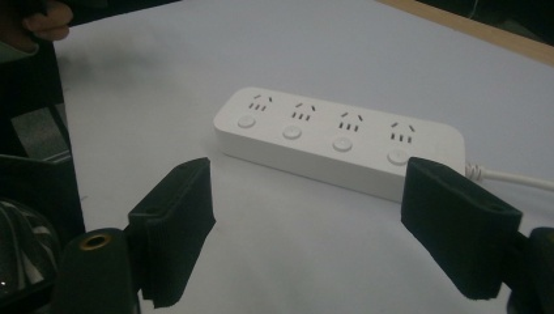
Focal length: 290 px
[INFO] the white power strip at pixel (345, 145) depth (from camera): 22 centimeters
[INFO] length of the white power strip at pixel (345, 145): 20 centimeters
